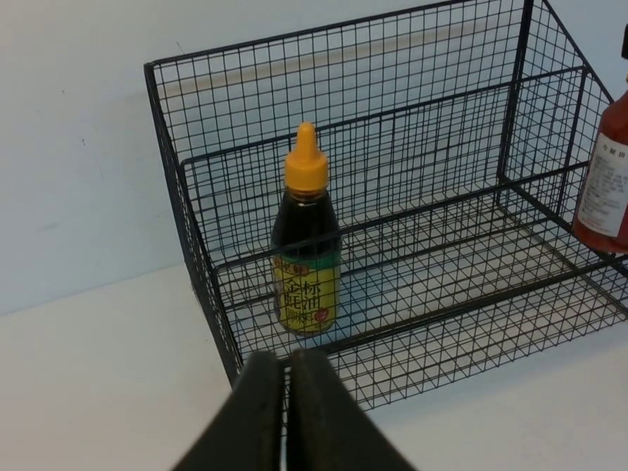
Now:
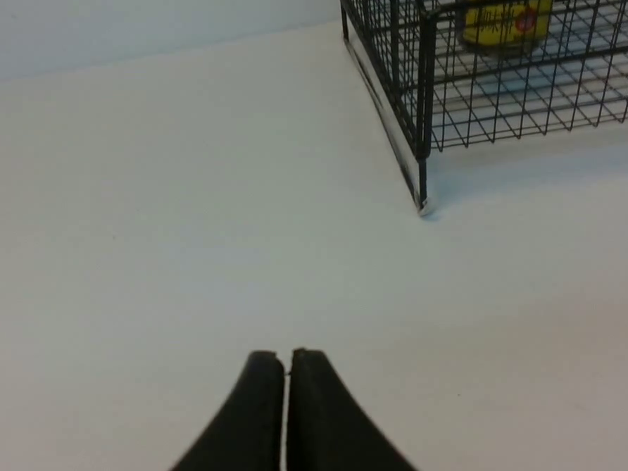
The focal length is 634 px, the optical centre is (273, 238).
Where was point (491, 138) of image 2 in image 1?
hidden
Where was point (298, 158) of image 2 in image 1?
[165, 425]
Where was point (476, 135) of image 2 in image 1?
hidden
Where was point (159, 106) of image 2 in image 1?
[40, 374]
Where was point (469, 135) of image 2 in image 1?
hidden
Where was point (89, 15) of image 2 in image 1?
out of view
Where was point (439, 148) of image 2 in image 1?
hidden
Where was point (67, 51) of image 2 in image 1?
out of view
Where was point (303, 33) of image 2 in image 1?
[159, 278]
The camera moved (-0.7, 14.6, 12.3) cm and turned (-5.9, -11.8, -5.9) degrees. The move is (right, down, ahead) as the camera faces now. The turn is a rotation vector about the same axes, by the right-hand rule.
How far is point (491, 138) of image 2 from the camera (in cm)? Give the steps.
In image 1: hidden, so can't triangulate
Depth ~ 40.3 cm
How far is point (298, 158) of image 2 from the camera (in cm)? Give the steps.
In image 1: (165, 425)
Lens distortion: small
Without the rotation = (165, 425) rotated by (5.9, 11.8, 5.9) degrees = (283, 348)
Parallax in y = 348 - 158 = 190 px
Pixels from centre = 348 - 238 = 110 px
Depth = (focal length * move down - pixels from centre * move ahead) / parallax = (634 * 14.6 - 110 * 12.3) / 190 = (9256.4 - 1353) / 190 = 7903.4 / 190 = 41.6 cm
